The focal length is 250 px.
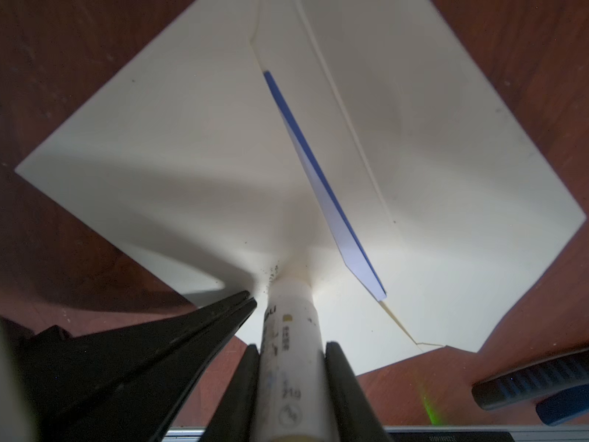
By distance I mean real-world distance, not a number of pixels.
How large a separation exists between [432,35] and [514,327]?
19.3 centimetres

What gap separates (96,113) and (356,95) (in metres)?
0.088

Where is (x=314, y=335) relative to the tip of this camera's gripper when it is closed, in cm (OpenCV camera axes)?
(1.0, -0.7, 0.2)

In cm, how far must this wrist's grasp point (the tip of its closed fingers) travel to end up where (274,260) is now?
4.2

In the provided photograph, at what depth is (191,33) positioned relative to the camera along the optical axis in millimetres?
72

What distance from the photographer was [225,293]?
0.135 meters

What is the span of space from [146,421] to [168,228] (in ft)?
0.211

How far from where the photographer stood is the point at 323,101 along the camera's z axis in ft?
0.277

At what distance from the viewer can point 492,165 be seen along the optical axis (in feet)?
0.337

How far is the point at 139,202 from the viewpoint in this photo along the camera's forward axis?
101 mm

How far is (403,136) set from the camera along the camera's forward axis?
9.3 cm

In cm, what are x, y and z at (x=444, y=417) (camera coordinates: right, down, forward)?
(16.2, 19.7, 27.2)

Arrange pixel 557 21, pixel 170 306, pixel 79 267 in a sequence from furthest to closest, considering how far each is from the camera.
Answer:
1. pixel 170 306
2. pixel 79 267
3. pixel 557 21

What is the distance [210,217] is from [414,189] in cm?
8.8

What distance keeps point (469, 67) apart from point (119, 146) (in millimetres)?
123

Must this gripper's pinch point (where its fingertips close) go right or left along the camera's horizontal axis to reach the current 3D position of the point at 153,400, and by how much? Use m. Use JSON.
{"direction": "left", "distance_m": 0.045}

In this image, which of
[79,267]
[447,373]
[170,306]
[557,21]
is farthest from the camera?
[447,373]

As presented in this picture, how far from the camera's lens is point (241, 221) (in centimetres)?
11.0

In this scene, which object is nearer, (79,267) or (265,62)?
(265,62)

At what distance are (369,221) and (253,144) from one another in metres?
0.061

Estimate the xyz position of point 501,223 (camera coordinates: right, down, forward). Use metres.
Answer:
(0.100, 0.001, 0.120)

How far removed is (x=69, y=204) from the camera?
0.100 m

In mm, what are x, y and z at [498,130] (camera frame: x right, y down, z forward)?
(78, -32, 94)

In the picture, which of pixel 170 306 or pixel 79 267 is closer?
pixel 79 267

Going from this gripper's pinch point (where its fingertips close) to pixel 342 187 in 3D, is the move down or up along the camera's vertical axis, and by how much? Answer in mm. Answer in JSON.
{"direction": "up", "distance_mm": 62}

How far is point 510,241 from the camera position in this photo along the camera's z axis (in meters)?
0.127

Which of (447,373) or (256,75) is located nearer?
(256,75)
